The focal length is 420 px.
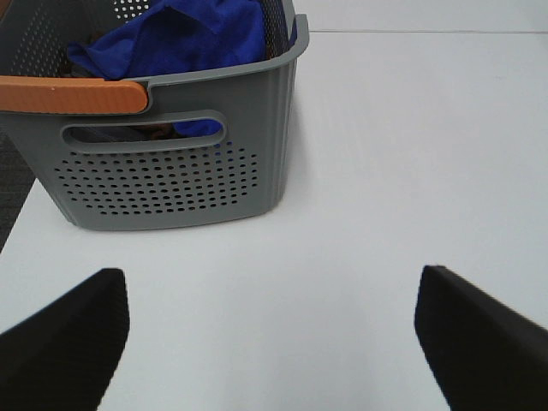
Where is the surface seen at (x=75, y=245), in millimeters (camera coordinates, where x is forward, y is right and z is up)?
(423, -195, -58)

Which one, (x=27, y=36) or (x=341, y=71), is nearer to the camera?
(x=27, y=36)

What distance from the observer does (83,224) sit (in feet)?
1.357

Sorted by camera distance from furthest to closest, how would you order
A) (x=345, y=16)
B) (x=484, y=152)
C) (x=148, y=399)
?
(x=345, y=16), (x=484, y=152), (x=148, y=399)

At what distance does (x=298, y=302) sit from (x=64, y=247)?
9.31 inches

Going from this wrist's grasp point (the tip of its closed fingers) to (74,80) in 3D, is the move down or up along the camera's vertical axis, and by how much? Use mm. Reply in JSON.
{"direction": "up", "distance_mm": 101}

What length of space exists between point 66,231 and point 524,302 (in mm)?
442

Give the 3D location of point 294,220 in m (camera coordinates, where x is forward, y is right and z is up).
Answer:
(0.443, 0.023, -0.035)

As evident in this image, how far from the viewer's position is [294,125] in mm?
544

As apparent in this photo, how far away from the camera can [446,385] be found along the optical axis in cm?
10.5

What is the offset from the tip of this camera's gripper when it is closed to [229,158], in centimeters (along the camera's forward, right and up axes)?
(24.0, -3.6, 5.6)

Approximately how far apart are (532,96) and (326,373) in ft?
1.578

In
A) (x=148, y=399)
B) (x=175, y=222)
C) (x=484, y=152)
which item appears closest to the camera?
(x=148, y=399)

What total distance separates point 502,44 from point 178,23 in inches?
20.25

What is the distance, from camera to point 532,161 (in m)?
0.500

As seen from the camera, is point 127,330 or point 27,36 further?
point 27,36

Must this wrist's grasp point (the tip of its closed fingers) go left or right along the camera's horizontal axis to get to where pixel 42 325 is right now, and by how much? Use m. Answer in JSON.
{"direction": "left", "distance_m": 0.046}

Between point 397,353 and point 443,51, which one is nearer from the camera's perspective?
point 397,353

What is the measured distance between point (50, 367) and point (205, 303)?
1.018 feet

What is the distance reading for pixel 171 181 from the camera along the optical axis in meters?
0.365

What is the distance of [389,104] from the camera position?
1.878 feet

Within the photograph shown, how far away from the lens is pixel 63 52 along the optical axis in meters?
0.505

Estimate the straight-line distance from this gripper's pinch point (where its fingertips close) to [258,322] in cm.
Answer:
26.4

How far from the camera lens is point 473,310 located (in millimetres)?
92

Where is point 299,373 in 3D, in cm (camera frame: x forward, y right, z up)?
(34.2, 2.2, -15.0)

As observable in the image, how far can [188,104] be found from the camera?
299mm

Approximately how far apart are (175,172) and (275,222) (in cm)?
13.0
